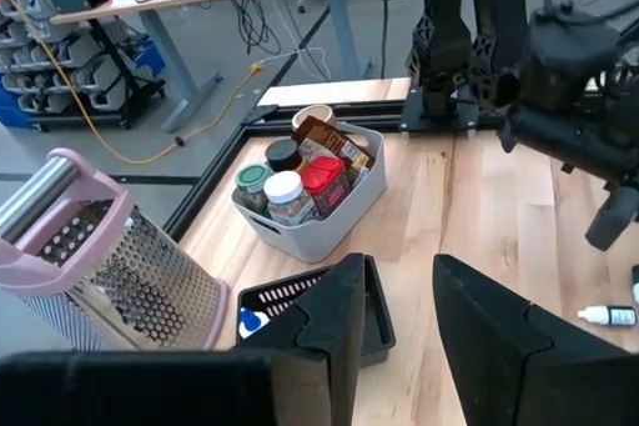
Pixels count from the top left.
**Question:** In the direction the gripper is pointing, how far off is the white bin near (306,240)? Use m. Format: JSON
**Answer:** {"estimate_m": 0.354}

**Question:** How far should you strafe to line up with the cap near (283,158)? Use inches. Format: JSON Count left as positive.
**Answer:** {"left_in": 4.4}

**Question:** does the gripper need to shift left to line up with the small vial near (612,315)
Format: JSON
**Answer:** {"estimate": false}

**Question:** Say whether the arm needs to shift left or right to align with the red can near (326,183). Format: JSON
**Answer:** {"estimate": "left"}

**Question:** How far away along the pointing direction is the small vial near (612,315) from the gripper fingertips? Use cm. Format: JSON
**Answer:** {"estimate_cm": 23.2}

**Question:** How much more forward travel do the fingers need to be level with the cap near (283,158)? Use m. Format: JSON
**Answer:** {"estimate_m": 0.405}

